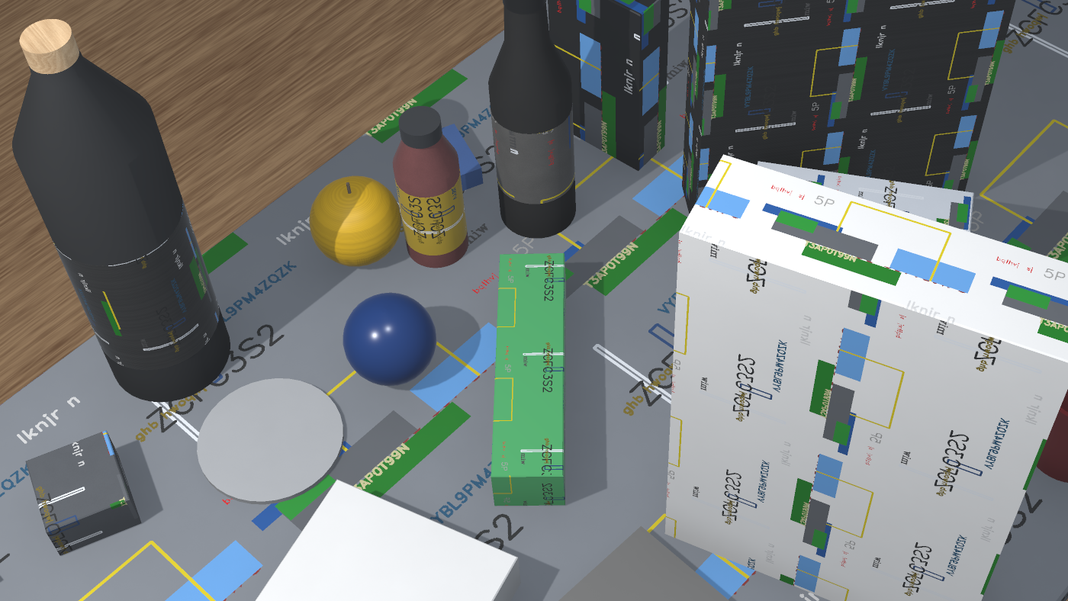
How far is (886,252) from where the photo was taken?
0.743 metres

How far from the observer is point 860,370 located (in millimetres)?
774

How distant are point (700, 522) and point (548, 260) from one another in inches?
9.45

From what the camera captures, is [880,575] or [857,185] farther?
[857,185]

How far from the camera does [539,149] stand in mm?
1089

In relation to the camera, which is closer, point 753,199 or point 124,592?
point 753,199

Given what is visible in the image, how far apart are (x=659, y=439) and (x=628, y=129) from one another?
267 millimetres

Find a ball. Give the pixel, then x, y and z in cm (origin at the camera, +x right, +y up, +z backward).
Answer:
(389,339), at (-10.0, -2.7, -103.7)

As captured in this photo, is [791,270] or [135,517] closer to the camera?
[791,270]

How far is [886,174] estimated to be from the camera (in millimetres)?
1129

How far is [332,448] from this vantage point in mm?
1050

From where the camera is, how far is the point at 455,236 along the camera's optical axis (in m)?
1.133

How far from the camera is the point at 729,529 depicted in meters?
0.956

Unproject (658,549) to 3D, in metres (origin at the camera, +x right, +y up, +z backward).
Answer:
(0.082, -0.163, -0.983)

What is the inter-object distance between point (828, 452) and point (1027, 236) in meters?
0.394

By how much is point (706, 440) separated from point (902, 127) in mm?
334

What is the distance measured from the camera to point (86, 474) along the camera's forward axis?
3.318 feet

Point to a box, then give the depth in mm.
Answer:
[82, 493], 1002 mm

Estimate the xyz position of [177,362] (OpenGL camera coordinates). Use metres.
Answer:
(-0.251, -0.044, -1.055)
